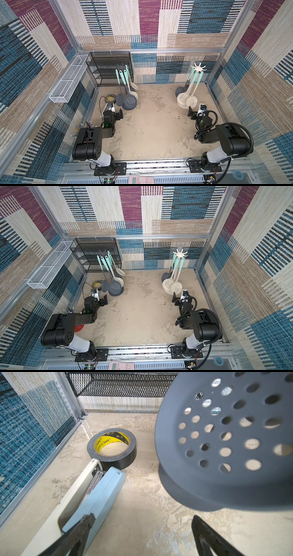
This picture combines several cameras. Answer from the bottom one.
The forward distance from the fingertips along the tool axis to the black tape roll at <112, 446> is 19.0 cm.
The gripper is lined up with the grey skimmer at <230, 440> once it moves 6.1 cm right and 6.8 cm up.
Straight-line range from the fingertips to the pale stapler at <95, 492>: 8.8 cm.
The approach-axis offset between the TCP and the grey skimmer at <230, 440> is 0.6 cm.
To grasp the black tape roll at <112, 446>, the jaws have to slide left.
